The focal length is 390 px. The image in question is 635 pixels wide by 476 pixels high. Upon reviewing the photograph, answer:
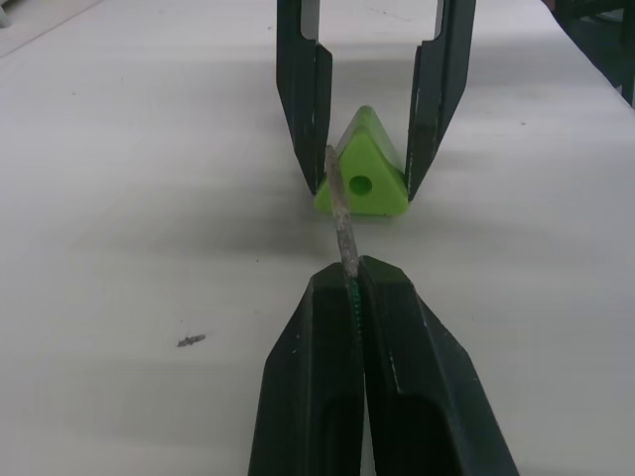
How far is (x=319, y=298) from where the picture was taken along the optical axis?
73mm

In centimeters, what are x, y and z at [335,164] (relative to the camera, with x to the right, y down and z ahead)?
(0.6, -2.4, 12.9)

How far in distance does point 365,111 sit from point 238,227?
0.195ft

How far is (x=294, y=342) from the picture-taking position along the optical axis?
0.223 feet

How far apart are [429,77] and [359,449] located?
0.334 feet

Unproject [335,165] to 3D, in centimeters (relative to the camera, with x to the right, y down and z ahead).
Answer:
(0.6, -2.4, 12.8)

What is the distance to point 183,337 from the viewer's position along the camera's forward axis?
0.355 ft

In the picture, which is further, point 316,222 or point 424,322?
point 316,222

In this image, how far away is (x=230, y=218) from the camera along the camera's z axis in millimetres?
139

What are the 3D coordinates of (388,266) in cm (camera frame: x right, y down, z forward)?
(1.6, 0.6, 8.7)

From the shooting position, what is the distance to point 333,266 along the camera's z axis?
88 millimetres

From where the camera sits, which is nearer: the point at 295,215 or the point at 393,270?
the point at 393,270

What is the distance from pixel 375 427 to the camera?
0.066 m

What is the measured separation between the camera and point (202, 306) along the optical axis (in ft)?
0.377

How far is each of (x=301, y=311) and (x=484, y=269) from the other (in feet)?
0.226

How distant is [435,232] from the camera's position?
0.425 ft

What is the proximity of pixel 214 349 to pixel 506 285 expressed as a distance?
3.33 inches

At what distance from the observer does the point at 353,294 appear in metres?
0.079

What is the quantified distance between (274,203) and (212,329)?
0.175 ft

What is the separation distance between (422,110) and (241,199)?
0.071m
